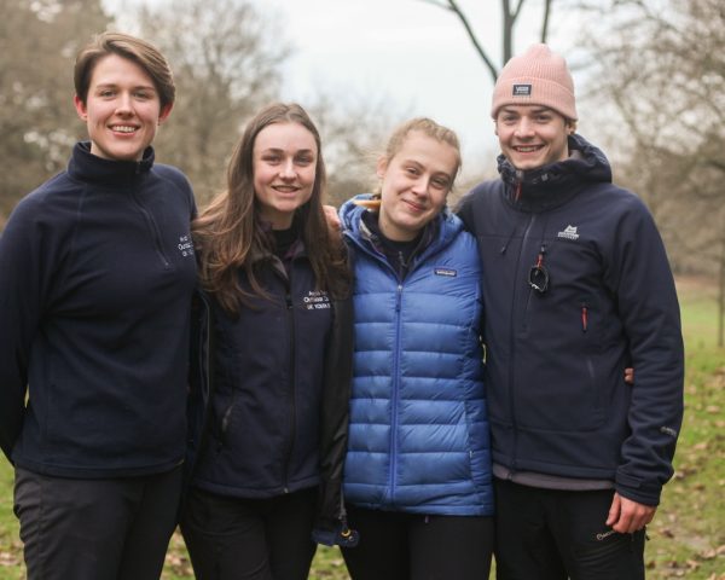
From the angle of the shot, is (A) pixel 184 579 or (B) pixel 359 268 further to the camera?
(A) pixel 184 579

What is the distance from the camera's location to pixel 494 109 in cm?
376

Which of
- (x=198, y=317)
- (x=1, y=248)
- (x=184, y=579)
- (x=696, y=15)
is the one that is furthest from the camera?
(x=696, y=15)

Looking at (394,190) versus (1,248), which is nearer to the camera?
(1,248)

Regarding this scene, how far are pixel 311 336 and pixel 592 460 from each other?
121 cm

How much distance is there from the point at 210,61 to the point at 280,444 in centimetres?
2726

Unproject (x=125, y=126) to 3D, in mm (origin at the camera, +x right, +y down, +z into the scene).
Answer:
(-872, -601, 3189)

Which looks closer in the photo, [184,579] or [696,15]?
[184,579]

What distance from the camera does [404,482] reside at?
11.5 ft

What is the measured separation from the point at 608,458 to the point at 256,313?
149 cm

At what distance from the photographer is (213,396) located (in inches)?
136

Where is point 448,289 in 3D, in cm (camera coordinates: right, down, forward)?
(36, 0, 363)

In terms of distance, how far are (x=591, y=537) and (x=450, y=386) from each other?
0.80 meters

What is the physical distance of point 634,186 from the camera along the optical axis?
58.9ft

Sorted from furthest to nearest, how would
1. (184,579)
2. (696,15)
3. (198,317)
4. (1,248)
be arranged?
(696,15) > (184,579) > (198,317) > (1,248)

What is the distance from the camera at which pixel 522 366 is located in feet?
11.4

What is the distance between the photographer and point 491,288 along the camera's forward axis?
3.64m

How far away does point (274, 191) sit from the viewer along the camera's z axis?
3578 mm

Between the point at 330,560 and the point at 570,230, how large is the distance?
4.17 m

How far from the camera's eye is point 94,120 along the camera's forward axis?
3197 millimetres

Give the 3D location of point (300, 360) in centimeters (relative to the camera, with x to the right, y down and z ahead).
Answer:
(-25, 28, 347)

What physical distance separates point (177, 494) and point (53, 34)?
1032 inches

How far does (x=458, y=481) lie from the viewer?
3.53 metres
